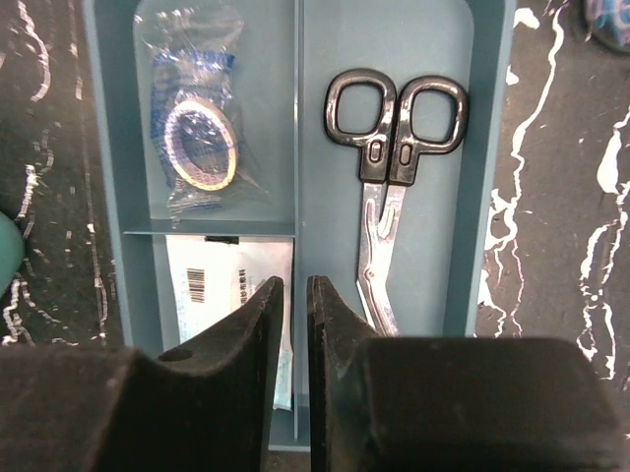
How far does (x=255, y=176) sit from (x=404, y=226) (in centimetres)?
7.4

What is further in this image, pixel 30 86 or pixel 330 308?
pixel 30 86

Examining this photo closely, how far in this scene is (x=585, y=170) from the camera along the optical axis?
0.573 ft

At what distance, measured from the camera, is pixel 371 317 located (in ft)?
0.642

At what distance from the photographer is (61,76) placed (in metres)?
0.173

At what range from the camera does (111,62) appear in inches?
5.98

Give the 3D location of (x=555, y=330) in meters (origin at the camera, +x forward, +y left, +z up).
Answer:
(0.195, -0.122, -0.046)

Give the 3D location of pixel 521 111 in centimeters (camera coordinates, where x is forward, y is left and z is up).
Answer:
(16.9, -9.1, 5.7)

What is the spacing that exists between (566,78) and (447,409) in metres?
0.186

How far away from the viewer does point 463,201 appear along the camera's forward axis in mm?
176

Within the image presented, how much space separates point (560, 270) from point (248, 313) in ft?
0.530

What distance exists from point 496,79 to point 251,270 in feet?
0.430

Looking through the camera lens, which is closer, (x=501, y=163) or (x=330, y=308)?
(x=330, y=308)

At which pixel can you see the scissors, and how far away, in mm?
[394,129], 170 mm

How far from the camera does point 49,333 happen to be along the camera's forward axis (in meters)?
0.207

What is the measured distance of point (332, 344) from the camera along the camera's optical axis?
0.259 ft

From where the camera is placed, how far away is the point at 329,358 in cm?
6.8

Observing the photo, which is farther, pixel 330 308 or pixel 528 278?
pixel 528 278
